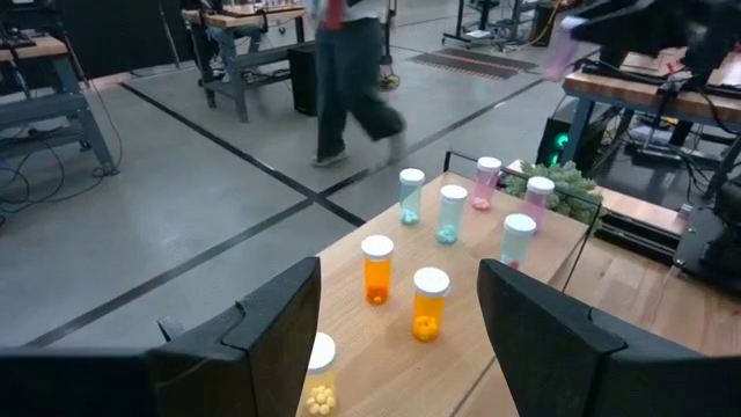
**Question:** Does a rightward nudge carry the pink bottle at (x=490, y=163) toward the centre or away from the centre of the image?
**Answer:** away from the centre

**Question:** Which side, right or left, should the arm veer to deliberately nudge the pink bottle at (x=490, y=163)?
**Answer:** right

